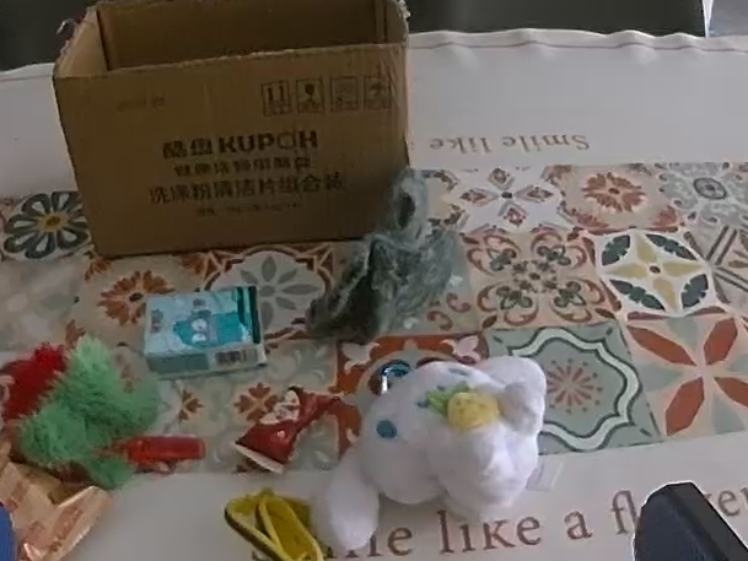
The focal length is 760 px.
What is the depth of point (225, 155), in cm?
49.7
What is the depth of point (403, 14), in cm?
49.2
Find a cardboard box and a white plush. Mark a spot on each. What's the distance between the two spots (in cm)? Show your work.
Cardboard box: at (238, 149), depth ~ 49.4 cm
White plush: at (453, 443), depth ~ 34.4 cm
Offset across the image ~ 19.9 cm
Depth offset = 49.4 - 34.4 = 15.0 cm
Straight-line distance = sqrt(offset across the image**2 + depth offset**2) = sqrt(19.9**2 + 15.0**2) = 24.9 cm
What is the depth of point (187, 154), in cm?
49.4
